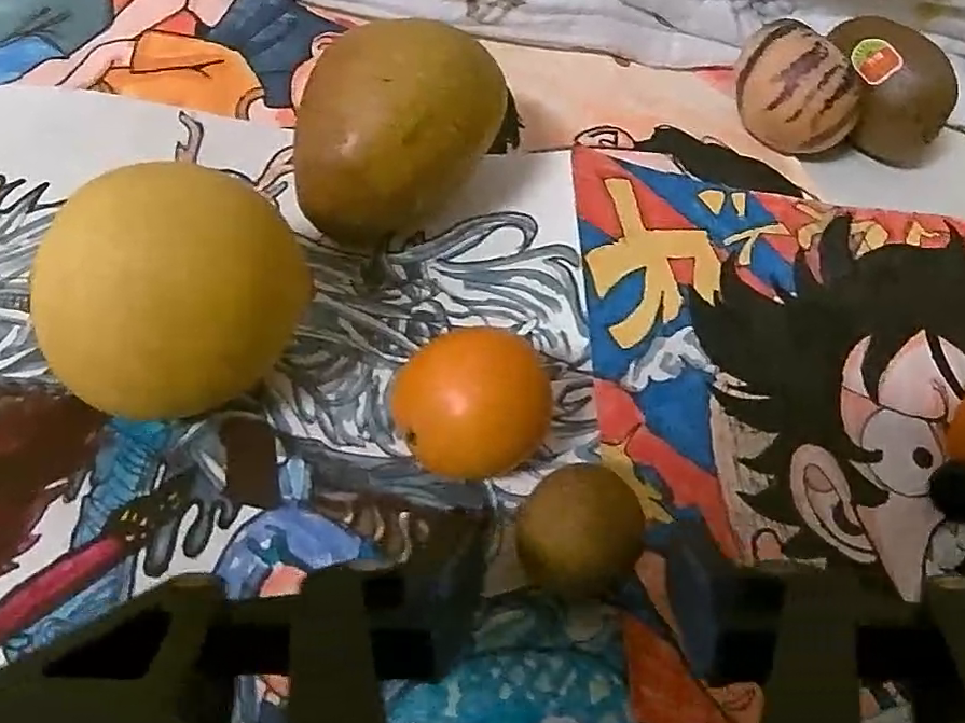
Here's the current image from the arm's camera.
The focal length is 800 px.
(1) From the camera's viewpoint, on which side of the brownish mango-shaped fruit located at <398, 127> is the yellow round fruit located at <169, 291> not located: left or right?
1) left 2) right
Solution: 2
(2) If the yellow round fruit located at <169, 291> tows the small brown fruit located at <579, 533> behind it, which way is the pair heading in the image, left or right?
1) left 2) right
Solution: 1
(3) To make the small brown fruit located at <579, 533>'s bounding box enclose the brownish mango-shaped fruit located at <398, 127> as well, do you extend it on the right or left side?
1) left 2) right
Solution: 1
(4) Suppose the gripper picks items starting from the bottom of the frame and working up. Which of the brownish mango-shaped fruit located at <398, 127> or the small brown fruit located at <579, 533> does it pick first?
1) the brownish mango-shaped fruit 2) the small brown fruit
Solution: 2
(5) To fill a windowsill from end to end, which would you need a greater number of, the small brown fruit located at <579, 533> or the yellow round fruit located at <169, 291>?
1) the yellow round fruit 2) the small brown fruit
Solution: 2
